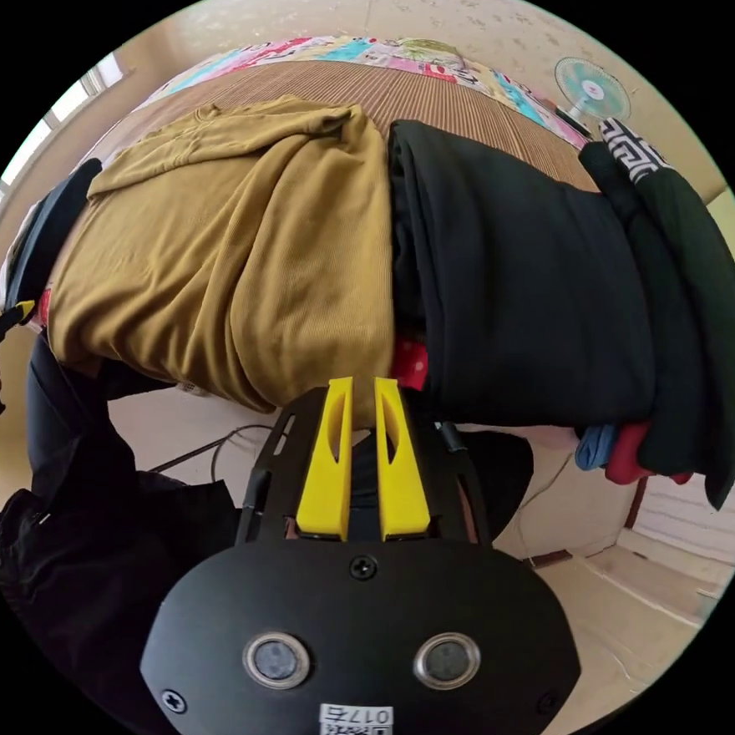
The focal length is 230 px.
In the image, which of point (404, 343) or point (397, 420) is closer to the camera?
point (397, 420)

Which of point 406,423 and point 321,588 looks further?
point 406,423

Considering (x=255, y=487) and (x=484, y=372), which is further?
(x=484, y=372)

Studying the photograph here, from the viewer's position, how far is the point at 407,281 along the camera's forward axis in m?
0.194

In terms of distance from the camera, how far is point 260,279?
0.684ft

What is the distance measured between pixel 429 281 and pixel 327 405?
0.396 feet

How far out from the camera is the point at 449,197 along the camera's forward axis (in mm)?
148

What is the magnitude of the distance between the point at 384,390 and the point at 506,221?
15.4 centimetres

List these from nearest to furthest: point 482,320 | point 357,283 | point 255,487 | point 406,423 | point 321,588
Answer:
1. point 321,588
2. point 255,487
3. point 406,423
4. point 482,320
5. point 357,283

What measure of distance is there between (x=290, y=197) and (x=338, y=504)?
0.931 feet

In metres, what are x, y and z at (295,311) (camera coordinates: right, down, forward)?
(-0.066, -0.052, 0.208)

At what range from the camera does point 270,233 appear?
21.0cm

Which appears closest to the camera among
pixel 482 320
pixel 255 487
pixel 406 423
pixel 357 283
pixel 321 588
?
pixel 321 588

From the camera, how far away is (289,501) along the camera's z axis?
0.198 feet

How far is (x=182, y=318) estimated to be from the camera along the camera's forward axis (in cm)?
21.1

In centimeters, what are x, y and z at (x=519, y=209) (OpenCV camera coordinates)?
(11.4, -12.1, 13.2)

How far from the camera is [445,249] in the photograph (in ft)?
0.470

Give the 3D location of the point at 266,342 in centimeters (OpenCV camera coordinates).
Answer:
(-9.5, -2.5, 20.9)

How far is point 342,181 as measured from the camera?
0.225 meters

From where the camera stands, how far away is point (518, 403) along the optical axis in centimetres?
13.5

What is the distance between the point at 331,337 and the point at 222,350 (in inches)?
4.86

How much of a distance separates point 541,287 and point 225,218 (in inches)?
12.38

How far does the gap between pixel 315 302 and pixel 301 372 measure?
0.067 meters
